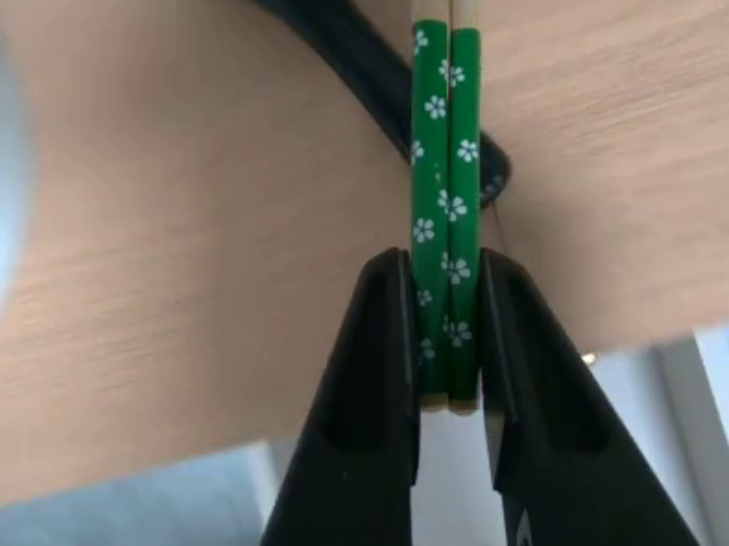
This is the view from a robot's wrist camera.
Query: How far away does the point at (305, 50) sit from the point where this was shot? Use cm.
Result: ~20.4cm
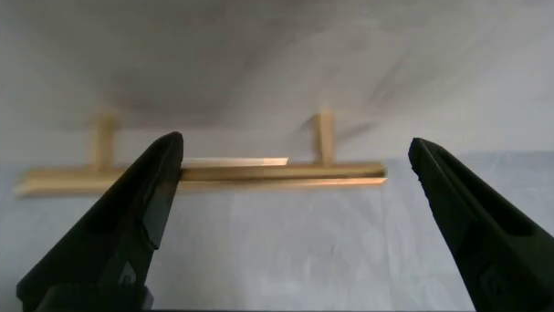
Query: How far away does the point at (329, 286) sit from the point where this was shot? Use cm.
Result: ~50.9cm
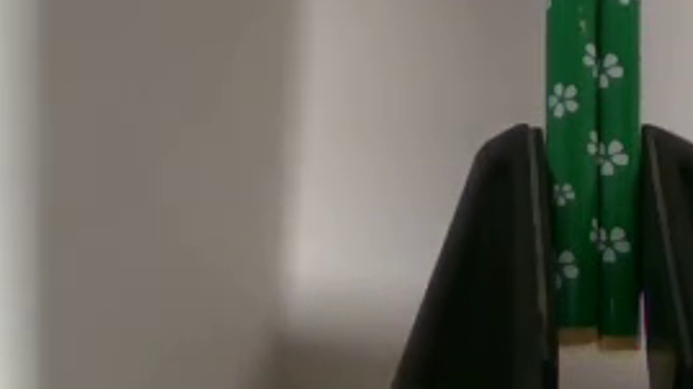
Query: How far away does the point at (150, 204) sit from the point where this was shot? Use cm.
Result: ~21.9cm
